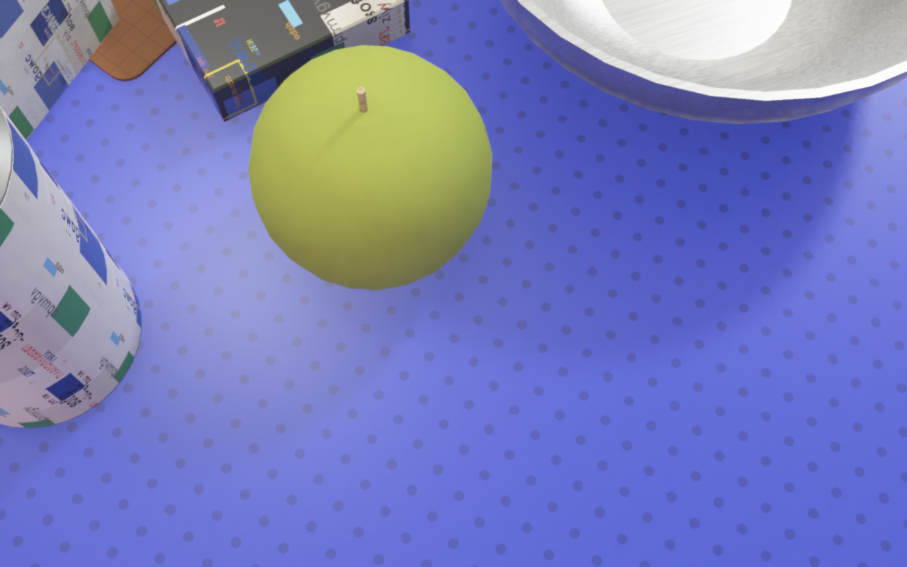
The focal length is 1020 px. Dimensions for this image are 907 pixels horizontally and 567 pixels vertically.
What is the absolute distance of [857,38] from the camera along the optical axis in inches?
15.00

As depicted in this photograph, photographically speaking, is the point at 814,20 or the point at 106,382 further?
the point at 814,20

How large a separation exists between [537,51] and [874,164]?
133 mm

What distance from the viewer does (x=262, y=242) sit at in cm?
36.5

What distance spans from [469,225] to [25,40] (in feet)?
0.554

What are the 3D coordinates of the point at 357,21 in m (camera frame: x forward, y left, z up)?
(0.374, 0.035, 0.096)

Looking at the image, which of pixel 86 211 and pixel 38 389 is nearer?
pixel 38 389

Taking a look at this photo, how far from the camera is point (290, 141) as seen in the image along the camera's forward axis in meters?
0.304

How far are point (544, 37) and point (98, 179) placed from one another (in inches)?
6.71

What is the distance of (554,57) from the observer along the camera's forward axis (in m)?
0.345

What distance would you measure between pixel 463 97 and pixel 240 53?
0.096 meters

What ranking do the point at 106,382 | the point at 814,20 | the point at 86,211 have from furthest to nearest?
1. the point at 814,20
2. the point at 86,211
3. the point at 106,382

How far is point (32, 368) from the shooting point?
292 mm

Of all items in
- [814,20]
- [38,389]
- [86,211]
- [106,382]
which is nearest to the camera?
[38,389]

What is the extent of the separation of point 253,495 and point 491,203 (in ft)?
0.433

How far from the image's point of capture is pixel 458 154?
0.309m

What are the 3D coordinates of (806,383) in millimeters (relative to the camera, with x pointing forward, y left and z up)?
(347, -120, -34)

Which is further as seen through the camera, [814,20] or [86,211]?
[814,20]

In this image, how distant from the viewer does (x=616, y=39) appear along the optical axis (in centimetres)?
39.3

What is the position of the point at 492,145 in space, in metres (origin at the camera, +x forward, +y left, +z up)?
(0.381, -0.015, 0.051)

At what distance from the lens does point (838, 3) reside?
0.396 metres

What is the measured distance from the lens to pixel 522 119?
1.264 feet

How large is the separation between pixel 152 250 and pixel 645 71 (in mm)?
181
